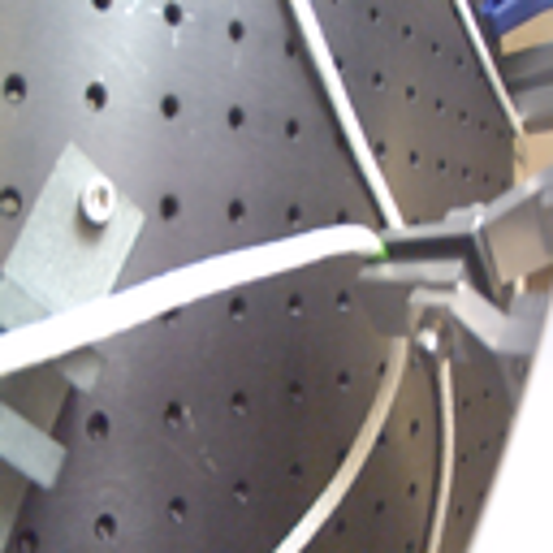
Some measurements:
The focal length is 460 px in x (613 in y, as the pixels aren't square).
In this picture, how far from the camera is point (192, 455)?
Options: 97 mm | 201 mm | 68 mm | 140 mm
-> 140 mm
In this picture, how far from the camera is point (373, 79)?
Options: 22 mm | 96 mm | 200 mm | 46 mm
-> 200 mm
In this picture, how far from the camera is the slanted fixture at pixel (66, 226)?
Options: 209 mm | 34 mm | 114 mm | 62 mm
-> 114 mm
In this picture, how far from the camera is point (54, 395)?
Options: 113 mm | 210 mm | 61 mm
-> 113 mm
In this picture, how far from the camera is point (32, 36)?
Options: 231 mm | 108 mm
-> 108 mm
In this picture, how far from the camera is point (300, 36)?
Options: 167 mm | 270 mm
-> 167 mm
